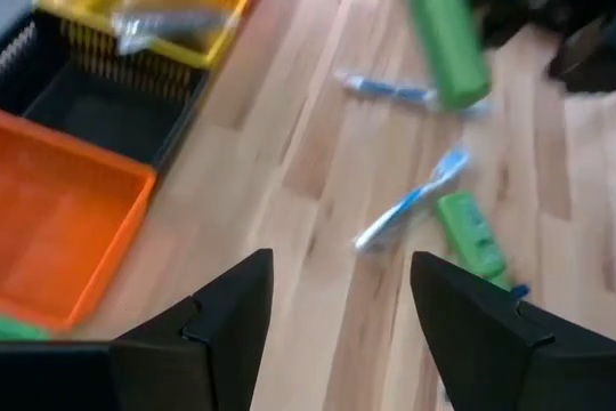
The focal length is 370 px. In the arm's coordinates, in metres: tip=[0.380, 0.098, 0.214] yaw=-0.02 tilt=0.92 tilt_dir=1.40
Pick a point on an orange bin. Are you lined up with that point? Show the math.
Orange bin: pixel (47, 195)
Going straight down, the gripper lands at: (274, 371)
Offset right in the image ≈ -0.188 m
Offset up in the image ≈ 0.119 m
Image right, in the arm's axes = (cos(yaw), sin(yaw)) = (cos(-0.02), sin(-0.02)) = (1.000, -0.020)
Image up, in the arm's axes = (-sin(yaw), cos(yaw)) = (0.020, 1.000)
Move = offset right × image right + offset up × image up = -0.188 × (1.000, -0.020) + 0.119 × (0.020, 1.000) = (-0.186, 0.123) m
New position = tip + move = (0.380, 0.098) + (-0.186, 0.123) = (0.194, 0.221) m
Distance to move = √((-0.186)² + 0.123²) = 0.223 m
Lined up (within 0.02 m)? 0.223 ≥ 0.02, so no
